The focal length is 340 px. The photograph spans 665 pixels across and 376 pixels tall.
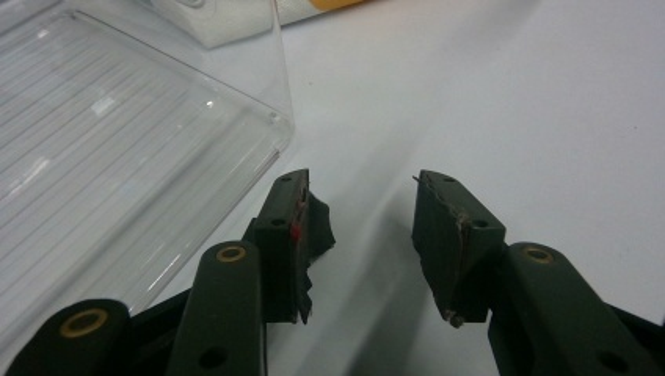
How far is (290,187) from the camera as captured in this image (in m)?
0.085

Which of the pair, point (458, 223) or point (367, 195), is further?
point (367, 195)

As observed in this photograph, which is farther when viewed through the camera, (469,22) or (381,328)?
(469,22)

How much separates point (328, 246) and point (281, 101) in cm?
6.5

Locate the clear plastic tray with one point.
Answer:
(118, 141)

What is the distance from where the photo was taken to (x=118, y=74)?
0.148m

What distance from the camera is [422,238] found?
0.293 ft

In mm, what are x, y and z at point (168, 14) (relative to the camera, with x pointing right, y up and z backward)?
(-80, 85, -165)

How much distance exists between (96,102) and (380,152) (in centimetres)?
11.8

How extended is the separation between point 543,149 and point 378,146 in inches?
2.43

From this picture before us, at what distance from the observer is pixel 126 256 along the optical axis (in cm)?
10.7

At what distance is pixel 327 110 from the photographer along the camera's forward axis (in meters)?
0.137

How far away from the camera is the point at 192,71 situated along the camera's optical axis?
14.8 cm

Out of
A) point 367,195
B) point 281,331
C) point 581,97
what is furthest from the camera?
point 581,97

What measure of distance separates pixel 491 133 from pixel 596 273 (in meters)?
0.058

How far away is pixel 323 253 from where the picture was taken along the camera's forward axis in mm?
109

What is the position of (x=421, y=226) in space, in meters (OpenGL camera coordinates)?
(0.023, -0.010, -0.090)

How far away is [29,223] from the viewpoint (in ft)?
0.372
